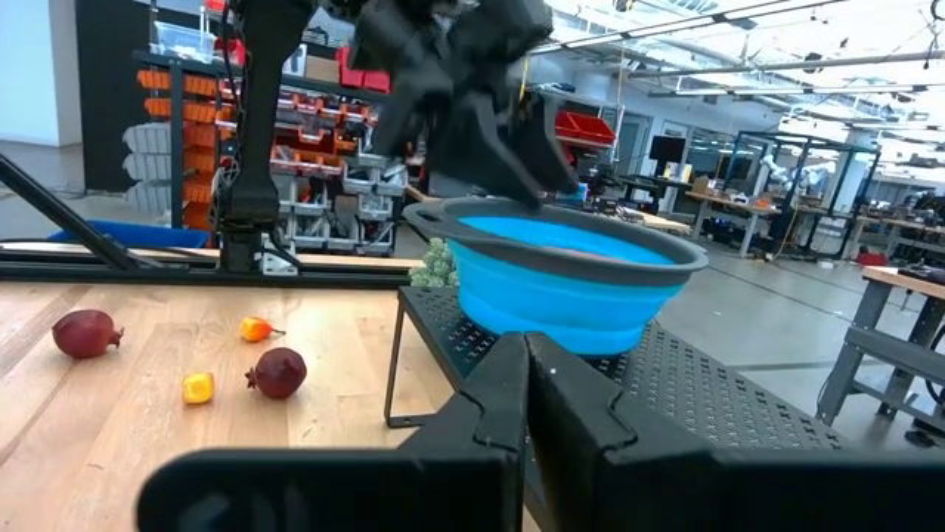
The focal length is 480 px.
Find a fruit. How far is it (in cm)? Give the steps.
Location: (83, 330)
Edges: (80, 310), (95, 355)
Apparent size = sqrt((95 - 80)^2 + (355 - 310)^2) = 47 px
Physical size ≈ 4.7 cm
Distance from the camera = focal length * physical size / apparent size = 480 * 4.7 / 47 = 48.0 cm
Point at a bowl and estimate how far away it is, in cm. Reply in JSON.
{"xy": [572, 274], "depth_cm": 27.1}
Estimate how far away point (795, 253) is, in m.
6.29
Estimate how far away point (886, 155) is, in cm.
553.8
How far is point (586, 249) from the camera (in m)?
0.43
